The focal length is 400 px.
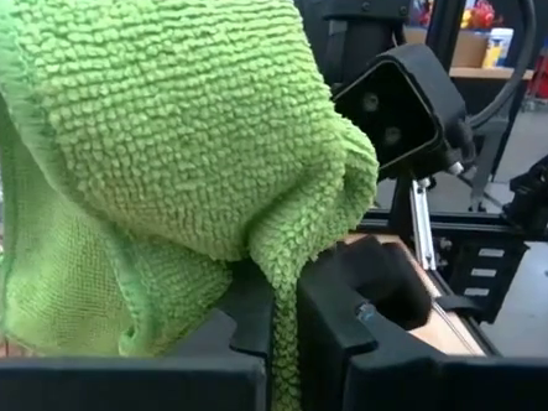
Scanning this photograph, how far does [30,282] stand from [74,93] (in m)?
0.097

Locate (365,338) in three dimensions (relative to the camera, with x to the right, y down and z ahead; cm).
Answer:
(1.4, 2.1, 6.4)

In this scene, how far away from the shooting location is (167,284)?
3.57 inches

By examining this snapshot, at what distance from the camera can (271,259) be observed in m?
0.086

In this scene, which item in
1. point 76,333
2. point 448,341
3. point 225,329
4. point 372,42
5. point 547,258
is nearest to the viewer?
point 225,329

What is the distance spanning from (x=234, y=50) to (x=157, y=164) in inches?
1.09

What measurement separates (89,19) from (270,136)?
42mm

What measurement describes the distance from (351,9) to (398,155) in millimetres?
106

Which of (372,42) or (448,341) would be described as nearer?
(372,42)

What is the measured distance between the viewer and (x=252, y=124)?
83 millimetres

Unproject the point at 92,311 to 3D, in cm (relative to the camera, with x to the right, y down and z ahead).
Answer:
(-6.1, 3.5, 12.9)

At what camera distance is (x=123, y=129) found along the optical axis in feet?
0.246

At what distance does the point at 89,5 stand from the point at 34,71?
1.7 centimetres

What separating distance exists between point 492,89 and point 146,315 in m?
3.026

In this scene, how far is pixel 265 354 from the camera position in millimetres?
61

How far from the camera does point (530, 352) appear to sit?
68.36 inches

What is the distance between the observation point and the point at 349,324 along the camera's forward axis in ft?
0.225

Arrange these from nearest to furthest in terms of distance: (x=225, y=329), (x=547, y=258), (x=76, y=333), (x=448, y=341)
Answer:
(x=225, y=329) → (x=76, y=333) → (x=448, y=341) → (x=547, y=258)

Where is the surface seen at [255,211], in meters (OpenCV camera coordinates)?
(-0.004, 0.001, 0.089)

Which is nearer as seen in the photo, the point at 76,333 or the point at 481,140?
the point at 76,333

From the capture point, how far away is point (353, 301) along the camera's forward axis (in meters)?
0.078

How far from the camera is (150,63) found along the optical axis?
7.6 centimetres
